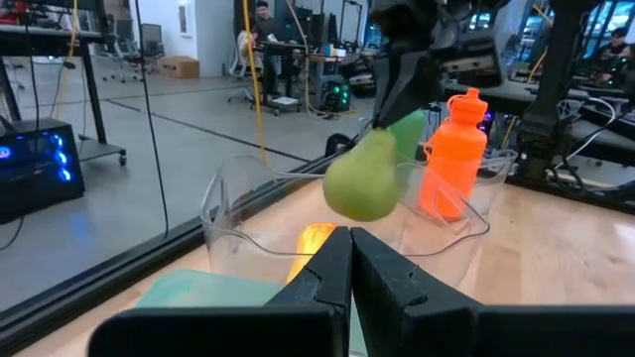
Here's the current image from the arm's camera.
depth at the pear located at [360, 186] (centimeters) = 29.4
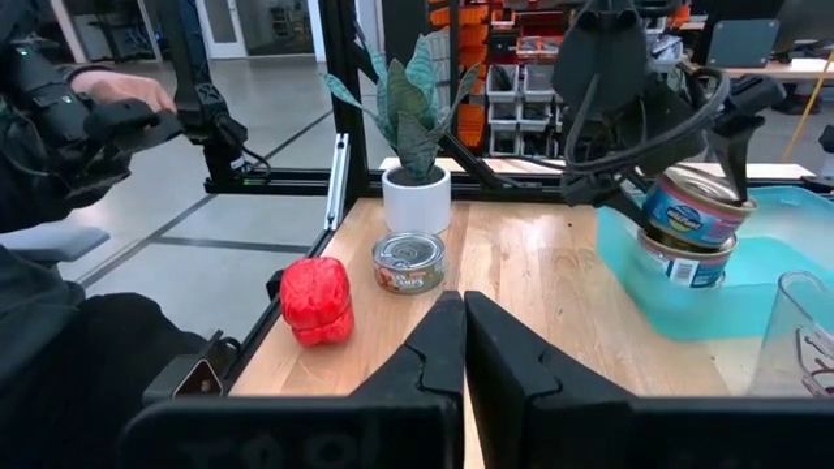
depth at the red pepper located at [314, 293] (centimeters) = 38.5
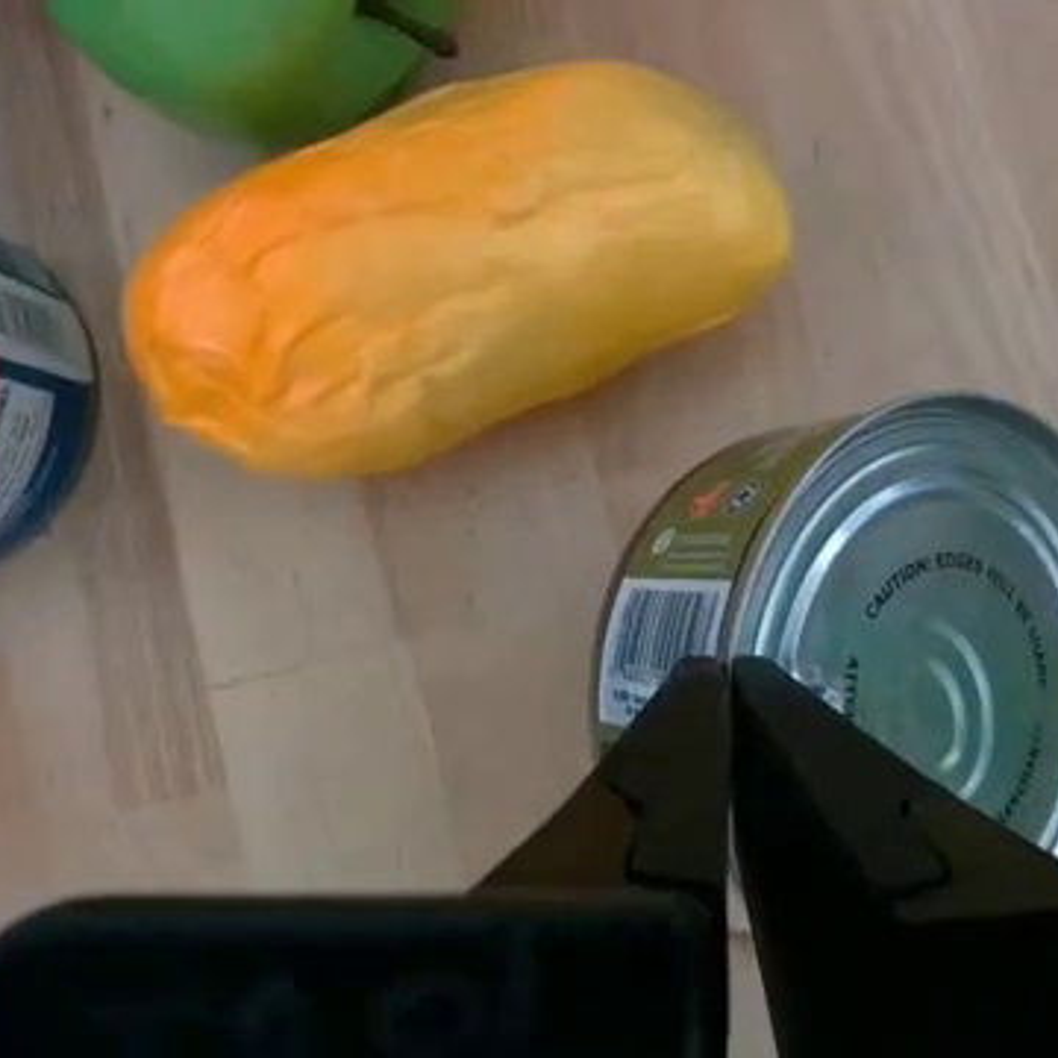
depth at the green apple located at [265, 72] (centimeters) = 15.4
